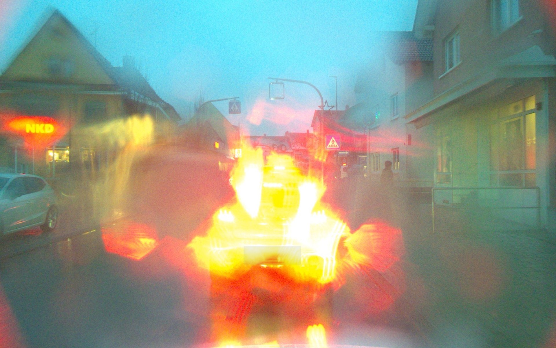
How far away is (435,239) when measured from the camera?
9592mm

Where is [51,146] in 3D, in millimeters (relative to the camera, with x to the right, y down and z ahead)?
(-17167, -1789, 34812)

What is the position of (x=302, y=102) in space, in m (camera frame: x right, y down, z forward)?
(1.00, -3.32, 23.79)

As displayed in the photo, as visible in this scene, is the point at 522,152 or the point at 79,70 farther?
the point at 79,70

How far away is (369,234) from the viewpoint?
35.7 feet

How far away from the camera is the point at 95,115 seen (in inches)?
1415

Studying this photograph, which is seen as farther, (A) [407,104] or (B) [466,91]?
(A) [407,104]

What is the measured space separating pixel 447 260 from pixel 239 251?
363 cm

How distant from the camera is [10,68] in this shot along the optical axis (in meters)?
34.9

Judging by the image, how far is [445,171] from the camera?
1785 centimetres

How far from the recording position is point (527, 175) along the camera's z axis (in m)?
11.3

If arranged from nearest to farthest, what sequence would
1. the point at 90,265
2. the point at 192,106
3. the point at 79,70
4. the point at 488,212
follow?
1. the point at 90,265
2. the point at 488,212
3. the point at 192,106
4. the point at 79,70

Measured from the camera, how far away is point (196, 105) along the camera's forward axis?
35.0 metres

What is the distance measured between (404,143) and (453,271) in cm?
1726

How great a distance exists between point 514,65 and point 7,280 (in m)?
11.7

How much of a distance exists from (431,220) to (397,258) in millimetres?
5325

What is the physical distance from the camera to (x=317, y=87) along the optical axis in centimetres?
2405

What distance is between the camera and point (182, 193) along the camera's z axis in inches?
1201

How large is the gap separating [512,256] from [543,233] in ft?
11.0

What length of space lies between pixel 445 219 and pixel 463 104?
3280mm

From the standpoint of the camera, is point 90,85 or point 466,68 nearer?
point 466,68

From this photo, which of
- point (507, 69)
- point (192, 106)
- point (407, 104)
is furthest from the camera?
point (192, 106)

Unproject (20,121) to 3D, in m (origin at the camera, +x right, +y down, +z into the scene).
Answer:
(-19.66, -3.53, 35.13)
